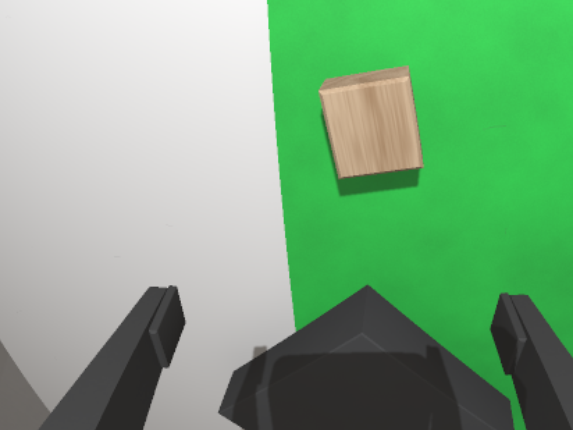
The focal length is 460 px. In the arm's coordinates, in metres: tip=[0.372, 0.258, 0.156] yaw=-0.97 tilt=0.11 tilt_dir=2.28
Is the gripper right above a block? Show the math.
Block: pixel (372, 123)
Going straight down, the gripper lands at: (370, 133)
Offset right in the image ≈ 0.001 m
Offset up in the image ≈ 0.004 m
Image right, in the arm's axes = (cos(yaw), sin(yaw)) = (cos(-0.97), sin(-0.97)) = (0.565, -0.825)
Image up, in the arm's axes = (-sin(yaw), cos(yaw)) = (0.825, 0.565)
Move = offset right × image right + offset up × image up = 0.001 × (0.565, -0.825) + 0.004 × (0.825, 0.565) = (0.004, 0.001) m
Goal = tip + move = (0.372, 0.258) + (0.004, 0.001) = (0.376, 0.259) m
Distance to move = √(0.004² + 0.001²) = 0.004 m
Lined up (within 0.02 m)? 0.004 < 0.02, so yes
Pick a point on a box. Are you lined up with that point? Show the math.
Box: pixel (362, 379)
Going straight down, the gripper lands at: (370, 133)
Offset right in the image ≈ 0.004 m
Offset up in the image ≈ -0.130 m
Image right, in the arm's axes = (cos(yaw), sin(yaw)) = (cos(-0.97), sin(-0.97)) = (0.565, -0.825)
Image up, in the arm's axes = (-sin(yaw), cos(yaw)) = (0.825, 0.565)
Move = offset right × image right + offset up × image up = 0.004 × (0.565, -0.825) + (-0.130) × (0.825, 0.565) = (-0.105, -0.077) m
Goal = tip + move = (0.372, 0.258) + (-0.105, -0.077) = (0.267, 0.181) m
Distance to move = √((-0.105)² + (-0.077)²) = 0.130 m
Lined up (within 0.02 m)? 0.130 ≥ 0.02, so no
